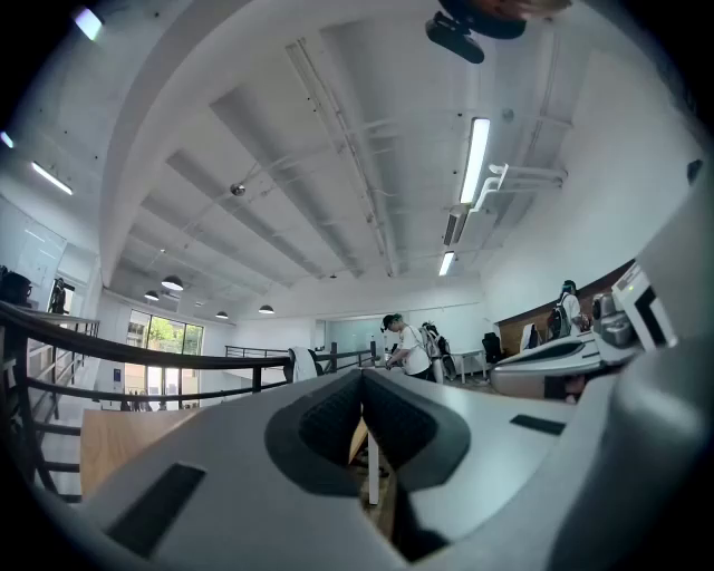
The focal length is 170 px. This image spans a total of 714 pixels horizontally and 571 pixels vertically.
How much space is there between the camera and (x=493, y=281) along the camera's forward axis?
375.1cm

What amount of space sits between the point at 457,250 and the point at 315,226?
330.6cm

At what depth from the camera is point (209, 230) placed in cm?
314.1

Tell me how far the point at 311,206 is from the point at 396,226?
169.0 centimetres

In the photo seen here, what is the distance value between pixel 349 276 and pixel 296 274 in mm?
1794

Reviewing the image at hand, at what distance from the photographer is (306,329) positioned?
207.84 inches

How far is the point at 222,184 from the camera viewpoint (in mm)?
2224

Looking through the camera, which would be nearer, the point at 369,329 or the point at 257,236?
the point at 257,236

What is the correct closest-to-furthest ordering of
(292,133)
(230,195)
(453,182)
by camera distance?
(292,133)
(453,182)
(230,195)

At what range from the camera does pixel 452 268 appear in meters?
4.46

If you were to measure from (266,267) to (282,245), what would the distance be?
1392mm

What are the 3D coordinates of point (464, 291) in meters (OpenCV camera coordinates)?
(3.273, 0.207, 4.507)

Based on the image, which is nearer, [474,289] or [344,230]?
[344,230]

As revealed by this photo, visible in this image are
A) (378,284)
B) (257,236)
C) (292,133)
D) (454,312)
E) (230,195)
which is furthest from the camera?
(378,284)

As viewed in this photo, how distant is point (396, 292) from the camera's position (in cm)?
506.1

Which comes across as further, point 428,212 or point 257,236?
point 257,236

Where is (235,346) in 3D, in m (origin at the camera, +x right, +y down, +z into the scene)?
(-4.191, 2.175, 5.017)

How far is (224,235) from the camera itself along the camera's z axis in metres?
3.40

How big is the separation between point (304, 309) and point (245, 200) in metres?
3.76

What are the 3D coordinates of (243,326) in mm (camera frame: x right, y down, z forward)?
(-4022, 1505, 5358)

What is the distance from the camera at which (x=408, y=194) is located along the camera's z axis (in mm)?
2473

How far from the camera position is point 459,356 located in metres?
3.82

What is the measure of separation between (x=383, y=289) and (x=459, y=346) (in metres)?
2.79
